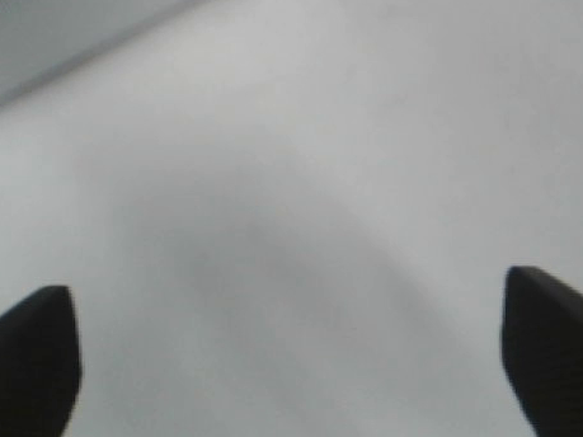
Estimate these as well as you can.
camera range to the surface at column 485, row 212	285 millimeters.
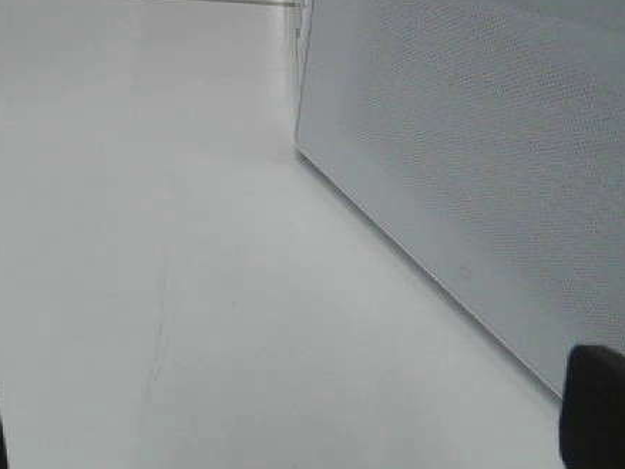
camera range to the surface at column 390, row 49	429 millimeters.
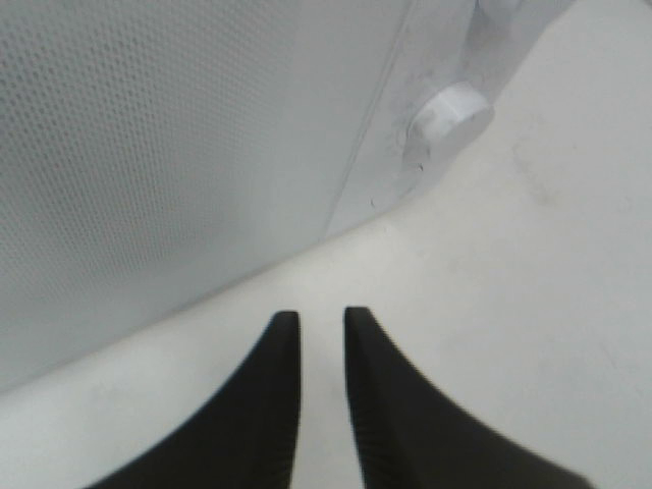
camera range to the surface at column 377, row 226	328 millimeters.
